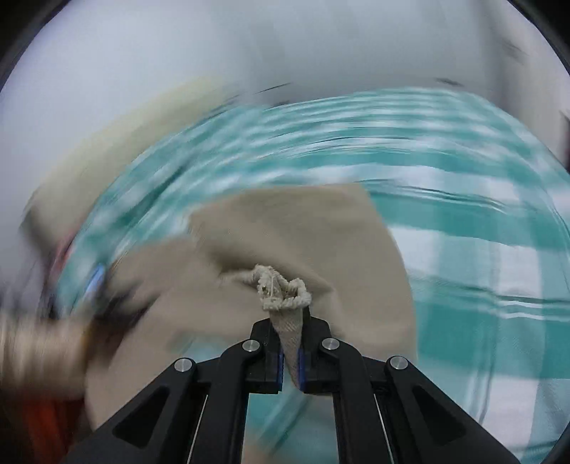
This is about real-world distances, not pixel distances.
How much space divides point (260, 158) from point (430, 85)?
177.4 cm

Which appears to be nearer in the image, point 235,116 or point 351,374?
point 351,374

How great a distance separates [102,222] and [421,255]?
37.73 inches

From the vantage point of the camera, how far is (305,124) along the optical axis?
31.84 inches

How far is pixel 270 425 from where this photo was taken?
15.6 cm

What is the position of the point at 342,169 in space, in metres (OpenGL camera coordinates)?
(0.107, 0.151, -0.411)

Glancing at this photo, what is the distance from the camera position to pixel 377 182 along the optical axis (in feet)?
1.12

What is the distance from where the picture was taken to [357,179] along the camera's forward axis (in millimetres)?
364

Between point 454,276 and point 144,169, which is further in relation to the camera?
point 144,169

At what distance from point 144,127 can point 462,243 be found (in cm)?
154.8

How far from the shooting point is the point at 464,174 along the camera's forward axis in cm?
27.3

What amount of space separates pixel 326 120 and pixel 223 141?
2.012 ft

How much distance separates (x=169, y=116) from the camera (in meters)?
1.12

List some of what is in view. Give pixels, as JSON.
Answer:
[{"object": "pants", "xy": [281, 285]}, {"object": "leg", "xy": [285, 228]}]

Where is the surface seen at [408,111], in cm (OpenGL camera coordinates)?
(42.8, 47.6, -58.9)

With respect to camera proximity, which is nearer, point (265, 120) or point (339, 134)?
point (339, 134)

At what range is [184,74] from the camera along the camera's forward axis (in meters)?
1.27

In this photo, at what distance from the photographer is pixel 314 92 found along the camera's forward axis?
175.5 centimetres
